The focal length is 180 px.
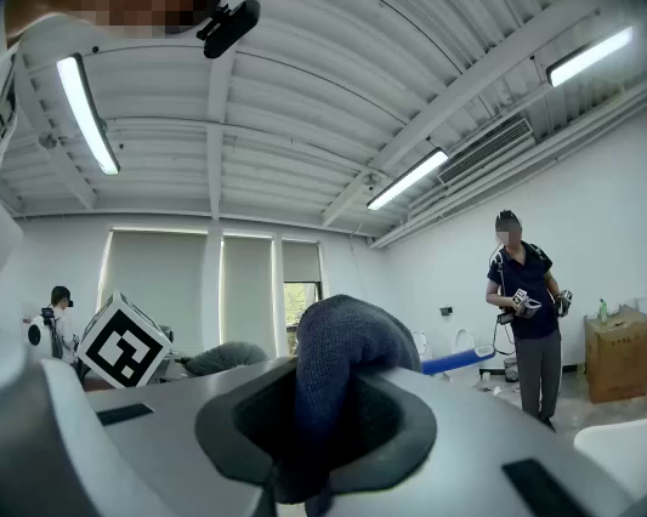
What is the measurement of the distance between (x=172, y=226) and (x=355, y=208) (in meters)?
2.812

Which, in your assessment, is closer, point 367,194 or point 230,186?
point 230,186

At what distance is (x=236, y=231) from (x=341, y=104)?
7.113 ft

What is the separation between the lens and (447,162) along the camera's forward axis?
1931 millimetres

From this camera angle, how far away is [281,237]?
2.926 m

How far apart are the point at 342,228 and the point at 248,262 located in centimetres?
169.9

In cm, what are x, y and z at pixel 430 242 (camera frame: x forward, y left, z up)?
(293.8, -185.2, 29.3)

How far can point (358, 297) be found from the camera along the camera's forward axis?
3156mm

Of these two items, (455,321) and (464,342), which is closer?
(464,342)

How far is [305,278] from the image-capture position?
9.918ft

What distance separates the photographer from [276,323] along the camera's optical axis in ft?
8.303

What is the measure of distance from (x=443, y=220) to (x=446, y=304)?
4.438 ft

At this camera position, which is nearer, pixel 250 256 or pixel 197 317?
pixel 197 317

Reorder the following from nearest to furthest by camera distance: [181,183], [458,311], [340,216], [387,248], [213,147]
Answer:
1. [213,147]
2. [181,183]
3. [458,311]
4. [340,216]
5. [387,248]

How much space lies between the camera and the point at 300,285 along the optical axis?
120.27 inches

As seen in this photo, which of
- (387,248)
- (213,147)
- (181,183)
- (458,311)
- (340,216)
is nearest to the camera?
(213,147)

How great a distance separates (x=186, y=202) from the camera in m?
2.117

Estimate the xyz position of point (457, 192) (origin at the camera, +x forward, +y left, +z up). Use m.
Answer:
(2.136, -1.825, 0.916)

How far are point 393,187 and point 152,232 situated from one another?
334.9 cm

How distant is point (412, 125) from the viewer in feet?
4.851

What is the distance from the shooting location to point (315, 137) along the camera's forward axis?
1.673m

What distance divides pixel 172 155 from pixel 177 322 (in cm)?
201.1

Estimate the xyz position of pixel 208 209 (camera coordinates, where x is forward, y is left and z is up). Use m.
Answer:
(2.247, 1.581, 0.686)
